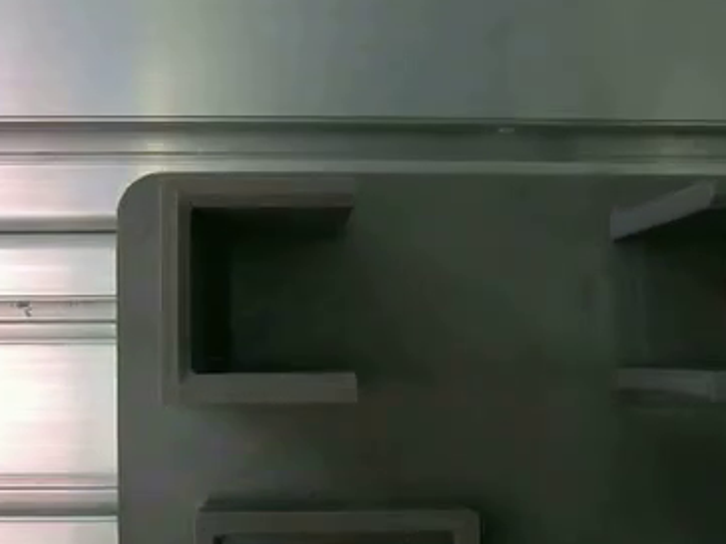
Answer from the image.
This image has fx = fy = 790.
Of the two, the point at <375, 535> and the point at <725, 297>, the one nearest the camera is the point at <375, 535>.
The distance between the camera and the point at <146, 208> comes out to 0.17 meters.
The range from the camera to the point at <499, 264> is 0.17 meters.
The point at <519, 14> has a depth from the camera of 0.19 meters.
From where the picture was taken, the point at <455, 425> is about 0.17 meters away.
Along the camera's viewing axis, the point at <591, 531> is 0.17 meters out.
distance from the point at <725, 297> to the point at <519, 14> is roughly 0.08 meters
